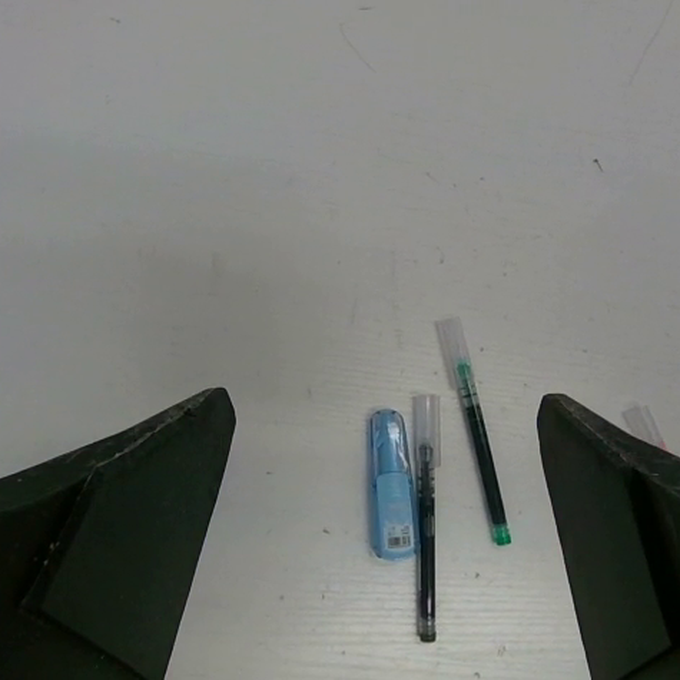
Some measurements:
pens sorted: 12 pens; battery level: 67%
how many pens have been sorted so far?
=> 12 pens have been sorted so far.
my fingertips and the pale blue stick near (391, 483): how far apart, in centimetres? Format: JSON
=> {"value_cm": 18.6}
Could you tell me how far to the left or right the green-tipped pen near (478, 451) is from the fingers, in centimetres? Format: JSON Positive means right.
=> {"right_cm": 5.1}
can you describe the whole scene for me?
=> the camera looks down at a pale, scuffed surface with two dark gripper fingers at the lower left and right. between them are a light blue item with a barcode label, a black pen and a green pen, both with clear caps. part of another clear-capped item with a bit of red shows at the right edge.
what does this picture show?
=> a few pens and a light blue item lie on a scuffed white surface, with dark gripper fingers reaching in from both sides.
how far left or right do the fingers have to go to be in line with the dark pen near (427, 544)
Answer in centimetres. Format: JSON Positive means right.
=> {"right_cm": 1.9}
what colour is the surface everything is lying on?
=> white or pale grey
Would a 4.2 cm advance of the TCP along its approach vector fall short of the green-tipped pen near (478, 451)? Format: JSON
=> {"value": true}
